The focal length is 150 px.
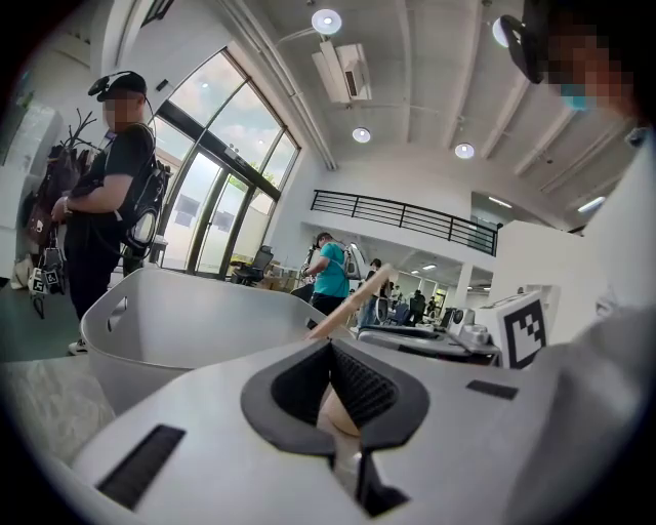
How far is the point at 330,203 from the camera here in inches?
211.40

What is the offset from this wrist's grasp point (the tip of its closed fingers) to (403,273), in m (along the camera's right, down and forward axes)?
(3.830, 0.536, 7.328)

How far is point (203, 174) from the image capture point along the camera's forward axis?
2.32 metres

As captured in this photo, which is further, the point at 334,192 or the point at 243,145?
the point at 334,192

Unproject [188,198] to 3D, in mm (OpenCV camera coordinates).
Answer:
(-2636, -1196, 2214)

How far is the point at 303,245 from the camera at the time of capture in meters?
6.01

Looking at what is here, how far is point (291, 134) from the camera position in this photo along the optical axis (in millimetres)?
3933

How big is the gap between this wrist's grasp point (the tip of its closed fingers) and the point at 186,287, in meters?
0.35

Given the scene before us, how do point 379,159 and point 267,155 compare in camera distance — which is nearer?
point 267,155

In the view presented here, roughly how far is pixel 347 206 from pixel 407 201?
1.99 metres

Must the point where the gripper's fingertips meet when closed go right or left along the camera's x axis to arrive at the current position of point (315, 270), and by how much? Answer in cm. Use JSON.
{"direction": "left", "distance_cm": 15.6}

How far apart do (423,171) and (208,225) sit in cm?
646.2

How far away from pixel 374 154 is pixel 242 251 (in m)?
5.61

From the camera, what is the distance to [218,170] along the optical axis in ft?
8.46

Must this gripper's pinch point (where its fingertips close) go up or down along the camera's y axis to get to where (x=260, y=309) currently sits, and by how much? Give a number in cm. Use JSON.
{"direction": "down", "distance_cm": 6.9}

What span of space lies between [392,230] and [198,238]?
5076mm

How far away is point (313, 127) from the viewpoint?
378.5cm

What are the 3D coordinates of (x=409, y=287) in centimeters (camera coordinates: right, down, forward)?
(408.3, 130.1, 720.2)

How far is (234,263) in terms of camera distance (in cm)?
341.7

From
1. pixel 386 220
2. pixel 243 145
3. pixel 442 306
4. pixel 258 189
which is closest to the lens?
pixel 243 145

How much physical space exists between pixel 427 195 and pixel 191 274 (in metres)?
6.82

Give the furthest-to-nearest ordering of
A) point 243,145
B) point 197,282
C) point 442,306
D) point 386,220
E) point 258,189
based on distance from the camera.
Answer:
1. point 442,306
2. point 386,220
3. point 258,189
4. point 243,145
5. point 197,282

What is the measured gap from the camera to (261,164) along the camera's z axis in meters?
3.50

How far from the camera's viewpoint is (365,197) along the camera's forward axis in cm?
493.4

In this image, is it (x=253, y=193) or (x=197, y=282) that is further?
(x=253, y=193)

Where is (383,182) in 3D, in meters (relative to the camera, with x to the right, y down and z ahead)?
(1.917, -2.743, 4.818)

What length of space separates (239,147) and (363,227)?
4.05 m
